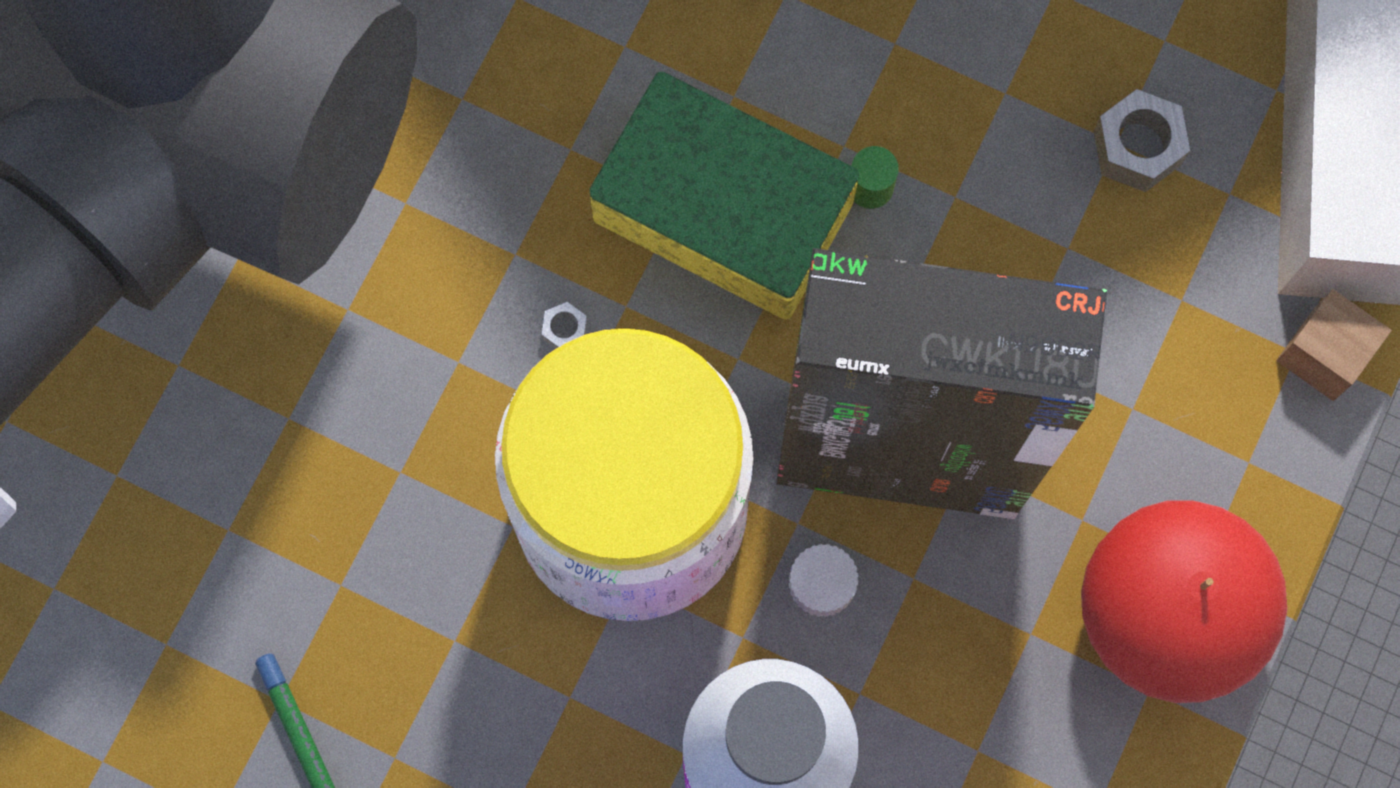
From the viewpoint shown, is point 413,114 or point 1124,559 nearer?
point 1124,559

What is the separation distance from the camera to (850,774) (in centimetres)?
73.1

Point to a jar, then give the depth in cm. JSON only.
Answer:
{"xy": [626, 473], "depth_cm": 76.5}

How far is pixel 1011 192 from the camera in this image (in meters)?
0.906

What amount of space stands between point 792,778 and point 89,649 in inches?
12.35

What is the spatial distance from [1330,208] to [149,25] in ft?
1.413

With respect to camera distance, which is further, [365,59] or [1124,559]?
[1124,559]

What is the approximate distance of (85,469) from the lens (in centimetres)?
87.9

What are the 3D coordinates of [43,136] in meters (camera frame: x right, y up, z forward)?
(-0.211, 0.083, 0.740)

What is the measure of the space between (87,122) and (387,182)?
18.1 centimetres

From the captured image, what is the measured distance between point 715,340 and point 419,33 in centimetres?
17.4

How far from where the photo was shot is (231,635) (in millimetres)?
863

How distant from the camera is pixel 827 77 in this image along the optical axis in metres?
0.917

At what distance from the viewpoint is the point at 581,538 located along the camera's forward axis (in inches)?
29.93

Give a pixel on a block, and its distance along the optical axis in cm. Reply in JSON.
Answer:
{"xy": [1333, 345], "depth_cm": 86.3}

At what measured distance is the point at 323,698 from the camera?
858 millimetres

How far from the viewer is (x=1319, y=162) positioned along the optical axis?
2.813 feet

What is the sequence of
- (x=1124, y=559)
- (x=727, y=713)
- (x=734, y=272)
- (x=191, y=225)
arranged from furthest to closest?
1. (x=734, y=272)
2. (x=1124, y=559)
3. (x=191, y=225)
4. (x=727, y=713)

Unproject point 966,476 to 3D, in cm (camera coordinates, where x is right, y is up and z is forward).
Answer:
(9.4, -2.9, 81.5)
